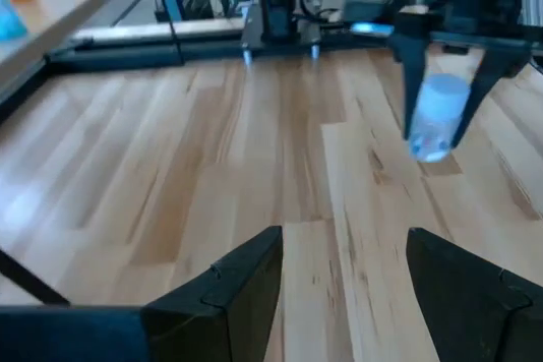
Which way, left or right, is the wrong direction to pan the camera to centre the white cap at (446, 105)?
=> left
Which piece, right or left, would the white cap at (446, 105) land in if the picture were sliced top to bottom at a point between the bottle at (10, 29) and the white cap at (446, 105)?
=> right
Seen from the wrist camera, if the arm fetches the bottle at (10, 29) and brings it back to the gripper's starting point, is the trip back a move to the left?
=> no
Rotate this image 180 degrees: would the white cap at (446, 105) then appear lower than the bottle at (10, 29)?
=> no
